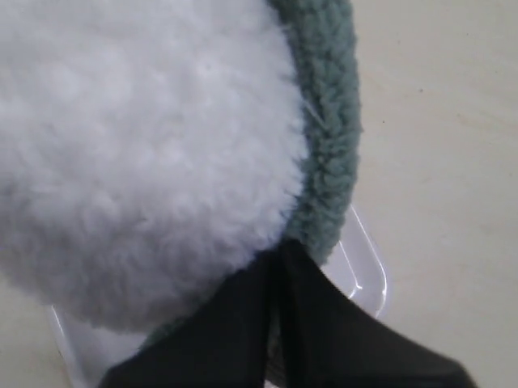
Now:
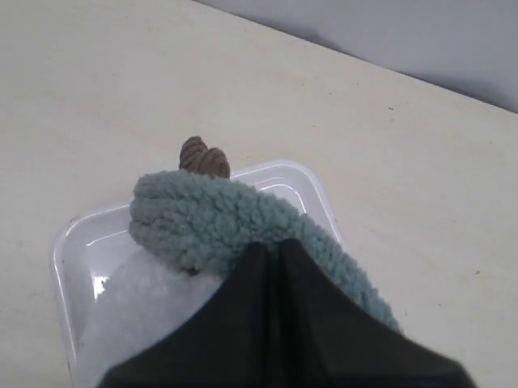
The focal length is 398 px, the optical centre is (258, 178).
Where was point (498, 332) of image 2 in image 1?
[441, 147]
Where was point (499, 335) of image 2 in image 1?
[442, 150]
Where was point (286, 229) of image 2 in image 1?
moved
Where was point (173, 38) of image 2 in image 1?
out of view
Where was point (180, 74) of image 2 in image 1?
out of view
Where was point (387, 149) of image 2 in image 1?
out of view
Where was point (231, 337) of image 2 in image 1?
on the gripper
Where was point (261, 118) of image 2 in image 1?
out of view
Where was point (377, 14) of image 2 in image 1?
out of view
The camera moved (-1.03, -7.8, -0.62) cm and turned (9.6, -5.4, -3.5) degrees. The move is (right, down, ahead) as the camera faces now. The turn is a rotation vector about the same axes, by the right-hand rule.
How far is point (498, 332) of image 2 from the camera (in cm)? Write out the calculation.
Same point in image 1: (441, 147)
Lens distortion: small
Without the rotation = (441, 147) rotated by (-9.6, 5.4, 3.5) degrees = (489, 227)
Disparity in y = 227 − 332 = -105 px
Pixels from centre = 227 − 178 = 49 px
Depth = (focal length × move down − pixels from centre × move ahead) ÷ disparity = (398 × (-7.8) − 49 × (-0.62)) ÷ (-105) = (-3104.4 − (-30.38)) ÷ (-105) = -3074.02 ÷ (-105) = 29.3 cm
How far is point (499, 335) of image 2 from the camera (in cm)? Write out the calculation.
Same point in image 1: (442, 150)
Lens distortion: small
Without the rotation = (442, 150) rotated by (-9.6, 5.4, 3.5) degrees = (490, 230)
Disparity in y = 230 − 335 = -105 px
Pixels from centre = 230 − 178 = 52 px
Depth = (focal length × move down − pixels from centre × move ahead) ÷ disparity = (398 × (-7.8) − 52 × (-0.62)) ÷ (-105) = (-3104.4 − (-32.24)) ÷ (-105) = -3072.16 ÷ (-105) = 29.3 cm
